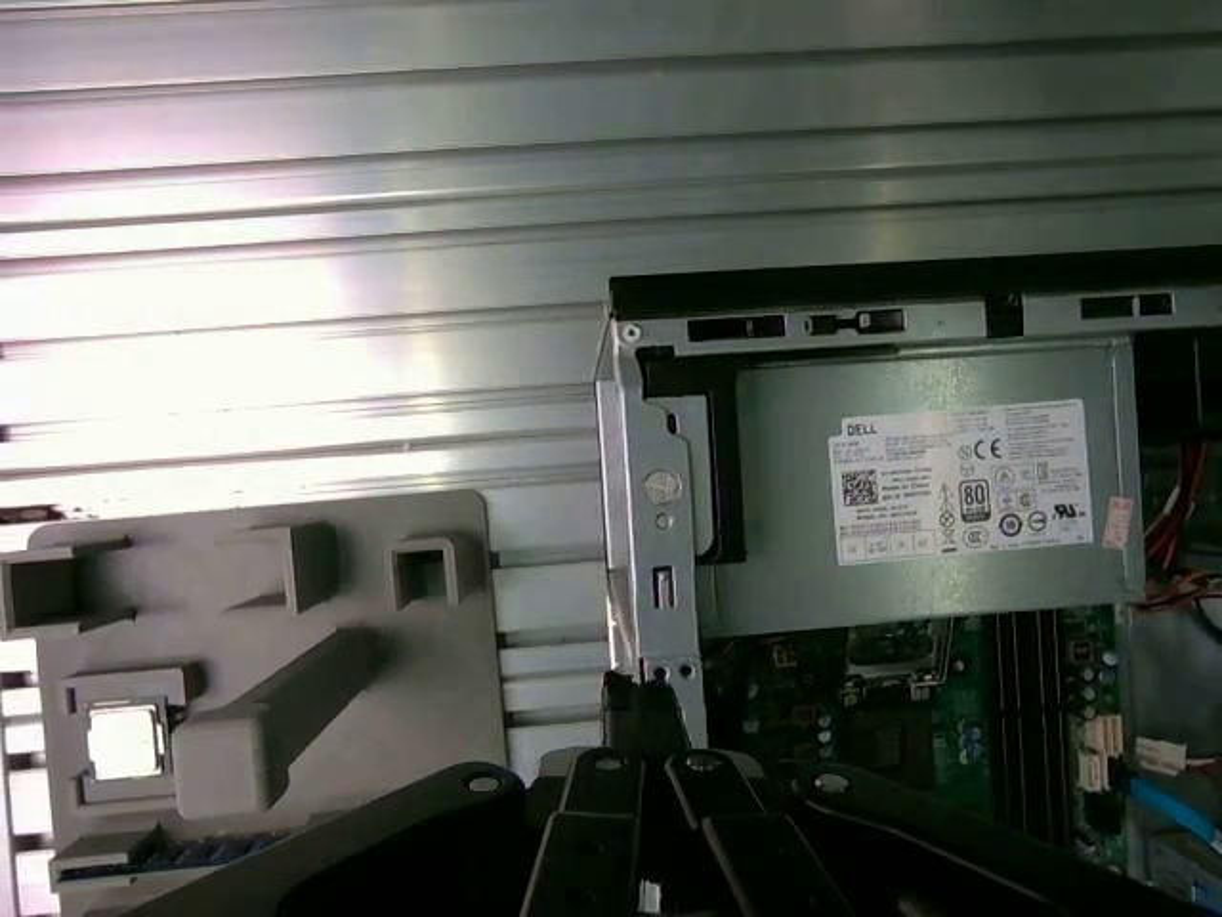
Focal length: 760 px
The range from the camera to the white label near [986, 478] is 220 millimetres.
The real-world width of the white label near [986, 478] is close to 41 millimetres.
Measured along its longest side, the white label near [986, 478] is about 76 millimetres.
